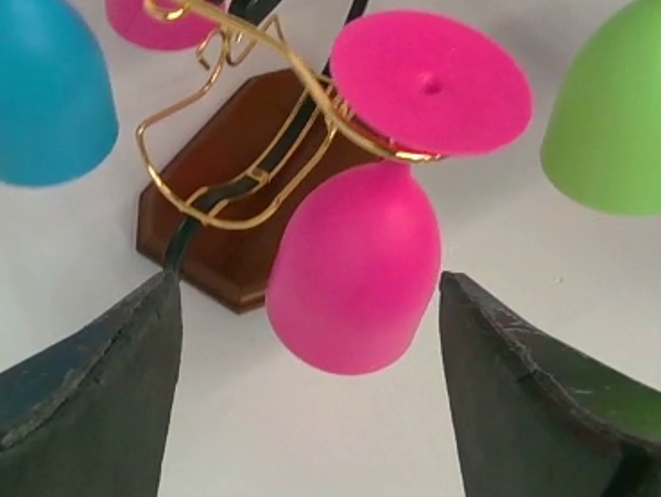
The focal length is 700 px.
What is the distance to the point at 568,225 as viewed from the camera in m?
0.561

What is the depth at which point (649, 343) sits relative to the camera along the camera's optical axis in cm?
51.7

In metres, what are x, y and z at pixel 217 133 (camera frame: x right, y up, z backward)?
(-0.090, 0.091, -0.549)

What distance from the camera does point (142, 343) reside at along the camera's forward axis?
0.115 m

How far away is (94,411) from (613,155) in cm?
31.8

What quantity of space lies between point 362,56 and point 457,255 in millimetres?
307

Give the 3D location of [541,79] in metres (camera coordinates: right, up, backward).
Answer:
(0.195, 0.156, -0.636)

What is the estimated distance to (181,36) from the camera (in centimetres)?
44.0

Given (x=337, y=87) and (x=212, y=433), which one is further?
(x=212, y=433)

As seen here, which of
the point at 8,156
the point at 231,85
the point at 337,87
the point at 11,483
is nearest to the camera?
the point at 11,483

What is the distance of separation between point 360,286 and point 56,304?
26.4cm

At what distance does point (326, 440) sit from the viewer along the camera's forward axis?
45.5cm

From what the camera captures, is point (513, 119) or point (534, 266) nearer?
point (513, 119)

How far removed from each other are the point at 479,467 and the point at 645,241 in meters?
0.503

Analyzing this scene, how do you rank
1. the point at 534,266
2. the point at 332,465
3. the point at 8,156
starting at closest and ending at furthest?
the point at 8,156 < the point at 332,465 < the point at 534,266

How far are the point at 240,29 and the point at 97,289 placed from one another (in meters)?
0.285

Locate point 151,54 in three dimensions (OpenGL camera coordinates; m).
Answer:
(-0.156, 0.168, -0.593)

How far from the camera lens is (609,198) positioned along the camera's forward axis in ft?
1.192

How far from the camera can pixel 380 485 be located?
17.57 inches

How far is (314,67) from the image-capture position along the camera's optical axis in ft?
2.008

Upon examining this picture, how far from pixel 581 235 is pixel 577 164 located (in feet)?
0.682

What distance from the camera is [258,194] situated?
52.6 cm

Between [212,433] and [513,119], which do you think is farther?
[212,433]
